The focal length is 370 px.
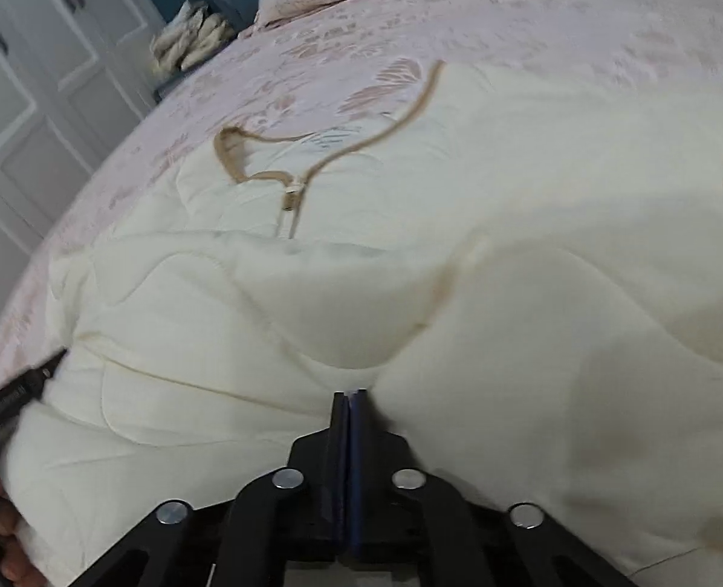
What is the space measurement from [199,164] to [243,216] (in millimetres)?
92

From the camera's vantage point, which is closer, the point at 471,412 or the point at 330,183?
the point at 471,412

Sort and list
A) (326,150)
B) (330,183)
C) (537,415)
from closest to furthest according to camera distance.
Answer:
(537,415) → (330,183) → (326,150)

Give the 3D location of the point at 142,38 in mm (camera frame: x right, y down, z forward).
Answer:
(-1034, -1233, 1239)

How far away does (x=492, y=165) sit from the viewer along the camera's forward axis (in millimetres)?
156

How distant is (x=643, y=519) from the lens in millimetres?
62

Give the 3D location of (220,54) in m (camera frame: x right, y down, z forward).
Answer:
(-0.434, -0.752, 0.933)

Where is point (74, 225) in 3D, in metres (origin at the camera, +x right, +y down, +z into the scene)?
(-0.445, -0.113, 0.450)

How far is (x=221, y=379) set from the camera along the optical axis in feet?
0.456

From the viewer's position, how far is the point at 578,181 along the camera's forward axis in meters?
0.131

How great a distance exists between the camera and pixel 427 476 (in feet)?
0.242

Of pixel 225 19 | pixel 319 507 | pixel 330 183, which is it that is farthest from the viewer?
pixel 225 19

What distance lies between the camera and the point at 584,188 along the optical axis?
0.128 m

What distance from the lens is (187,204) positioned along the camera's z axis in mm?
245

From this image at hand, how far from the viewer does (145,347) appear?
6.48 inches

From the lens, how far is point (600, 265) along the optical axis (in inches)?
4.21

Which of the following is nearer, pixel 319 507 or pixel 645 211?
pixel 319 507

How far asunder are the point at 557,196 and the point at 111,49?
1832 millimetres

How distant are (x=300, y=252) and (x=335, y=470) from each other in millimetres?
89

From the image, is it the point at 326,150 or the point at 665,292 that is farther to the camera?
the point at 326,150

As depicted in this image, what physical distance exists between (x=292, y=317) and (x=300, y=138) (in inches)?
7.64

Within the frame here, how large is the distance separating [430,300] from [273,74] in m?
0.499

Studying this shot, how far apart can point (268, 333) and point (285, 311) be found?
11mm
